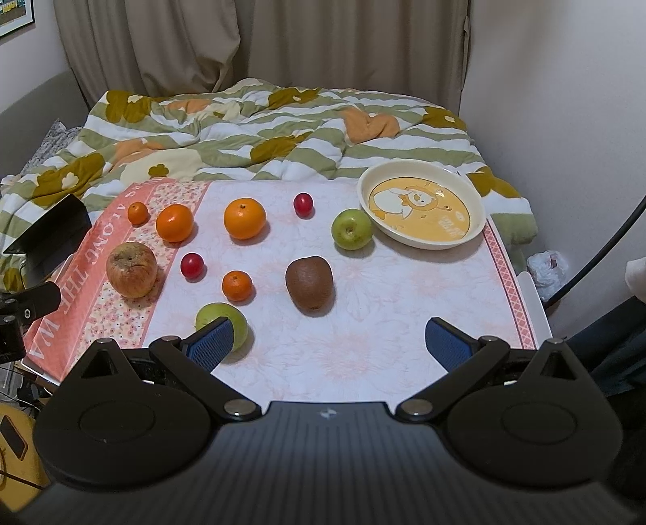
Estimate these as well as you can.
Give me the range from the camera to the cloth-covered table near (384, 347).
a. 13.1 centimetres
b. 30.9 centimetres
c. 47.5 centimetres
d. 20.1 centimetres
b

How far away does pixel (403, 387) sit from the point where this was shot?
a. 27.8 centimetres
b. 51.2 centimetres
a

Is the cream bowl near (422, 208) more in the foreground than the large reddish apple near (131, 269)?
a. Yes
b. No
b

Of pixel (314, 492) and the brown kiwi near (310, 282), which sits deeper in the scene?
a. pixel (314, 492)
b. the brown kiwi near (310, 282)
b

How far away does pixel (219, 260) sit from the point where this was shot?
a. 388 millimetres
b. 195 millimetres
a

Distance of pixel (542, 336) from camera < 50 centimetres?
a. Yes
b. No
a

